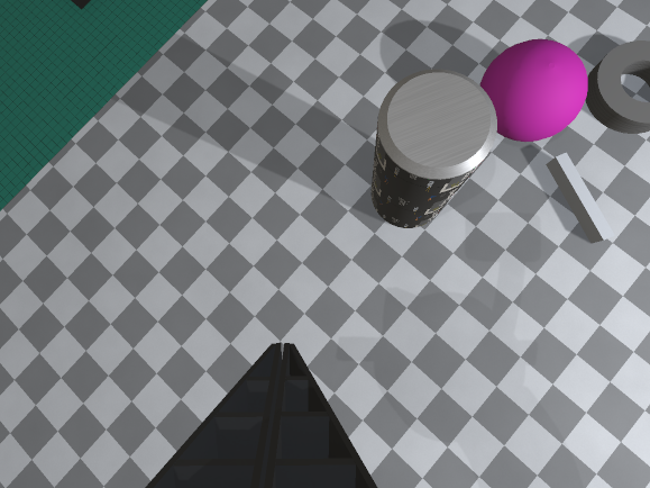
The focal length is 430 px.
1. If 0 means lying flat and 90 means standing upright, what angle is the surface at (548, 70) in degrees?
7
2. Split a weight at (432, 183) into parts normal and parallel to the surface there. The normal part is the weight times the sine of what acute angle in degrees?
1
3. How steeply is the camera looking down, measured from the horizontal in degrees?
81
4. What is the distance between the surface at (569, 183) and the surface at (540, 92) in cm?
7.4
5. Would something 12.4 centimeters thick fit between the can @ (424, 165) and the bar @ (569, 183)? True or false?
false
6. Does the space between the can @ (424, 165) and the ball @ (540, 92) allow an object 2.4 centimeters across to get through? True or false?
true
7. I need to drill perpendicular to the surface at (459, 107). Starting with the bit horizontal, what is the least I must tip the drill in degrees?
90
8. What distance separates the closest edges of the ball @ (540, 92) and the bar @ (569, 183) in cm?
1.5
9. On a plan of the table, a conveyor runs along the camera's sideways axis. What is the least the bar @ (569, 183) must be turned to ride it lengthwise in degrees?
67
